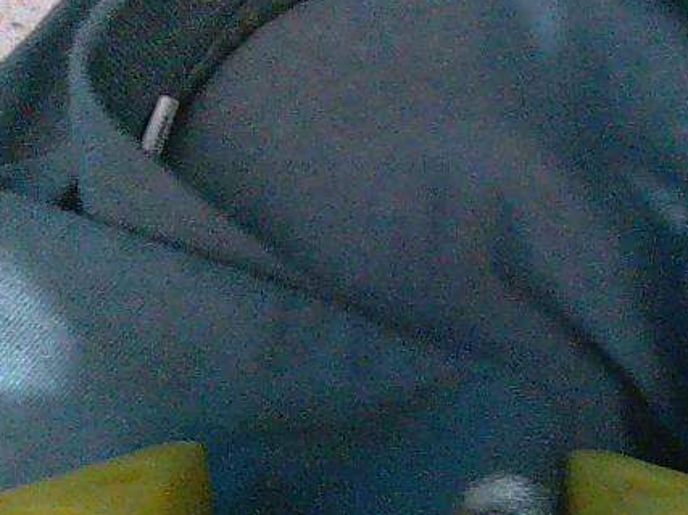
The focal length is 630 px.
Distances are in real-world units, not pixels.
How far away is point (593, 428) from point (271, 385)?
0.053 meters

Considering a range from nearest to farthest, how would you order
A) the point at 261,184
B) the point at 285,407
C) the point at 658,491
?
the point at 658,491, the point at 285,407, the point at 261,184

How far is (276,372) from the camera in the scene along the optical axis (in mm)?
96

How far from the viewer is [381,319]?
4.27 inches

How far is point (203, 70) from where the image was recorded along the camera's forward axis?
0.112 meters

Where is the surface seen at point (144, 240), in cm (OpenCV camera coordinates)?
(-3.0, -0.3, 9.7)

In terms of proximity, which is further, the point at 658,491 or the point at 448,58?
the point at 448,58

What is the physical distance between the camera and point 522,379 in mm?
101

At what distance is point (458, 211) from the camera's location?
111 mm

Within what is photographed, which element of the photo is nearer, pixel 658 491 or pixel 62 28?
pixel 658 491

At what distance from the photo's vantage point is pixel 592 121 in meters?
0.104

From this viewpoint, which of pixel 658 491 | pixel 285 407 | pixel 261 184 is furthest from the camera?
pixel 261 184

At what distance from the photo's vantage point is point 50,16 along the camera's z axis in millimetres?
119

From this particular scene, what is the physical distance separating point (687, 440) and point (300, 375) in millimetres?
63

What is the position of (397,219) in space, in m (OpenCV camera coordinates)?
(0.010, -0.007, 0.113)

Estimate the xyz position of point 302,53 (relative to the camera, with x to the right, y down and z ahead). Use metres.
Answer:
(-0.007, -0.037, 0.113)

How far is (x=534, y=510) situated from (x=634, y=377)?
0.102ft

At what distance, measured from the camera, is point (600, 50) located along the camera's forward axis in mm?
103

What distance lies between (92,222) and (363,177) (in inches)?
1.81

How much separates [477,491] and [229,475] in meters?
0.036

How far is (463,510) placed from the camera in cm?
8.5
